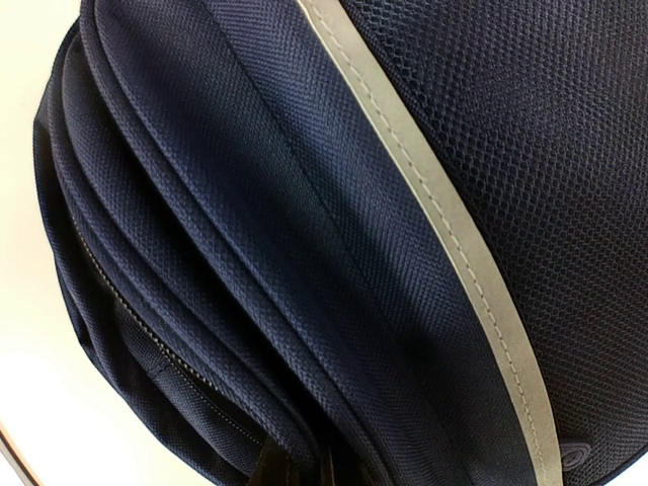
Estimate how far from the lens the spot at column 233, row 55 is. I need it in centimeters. About 6.3 cm
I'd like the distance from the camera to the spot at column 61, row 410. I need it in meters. About 0.199 m
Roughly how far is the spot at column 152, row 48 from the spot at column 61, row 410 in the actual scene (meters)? About 0.275 m
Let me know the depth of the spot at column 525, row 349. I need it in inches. About 2.5 in
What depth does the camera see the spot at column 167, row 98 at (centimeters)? About 6.1 cm
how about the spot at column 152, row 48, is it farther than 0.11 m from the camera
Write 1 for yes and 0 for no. 0
